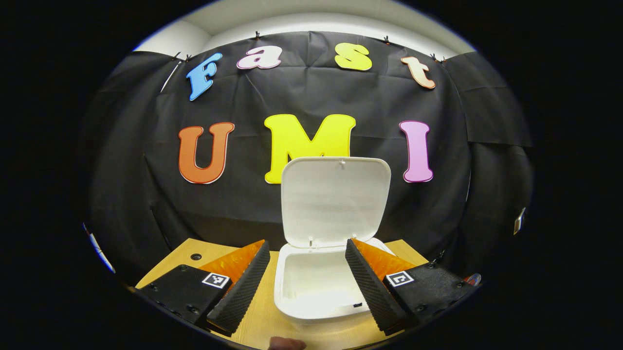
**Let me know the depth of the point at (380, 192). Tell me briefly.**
Estimated at 25.6 centimetres.

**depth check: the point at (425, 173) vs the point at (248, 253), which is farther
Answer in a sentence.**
The point at (425, 173), it's more distant.

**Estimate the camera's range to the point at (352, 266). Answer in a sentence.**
The camera is 11.2 centimetres from the point at (352, 266).

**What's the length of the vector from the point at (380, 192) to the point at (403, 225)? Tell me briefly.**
Roughly 49.5 centimetres in a straight line.

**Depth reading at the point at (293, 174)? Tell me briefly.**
Estimated at 23.6 centimetres.

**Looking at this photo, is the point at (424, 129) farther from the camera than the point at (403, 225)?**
Nope.

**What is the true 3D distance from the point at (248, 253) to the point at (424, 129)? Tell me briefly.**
Around 71.8 centimetres, point to point.

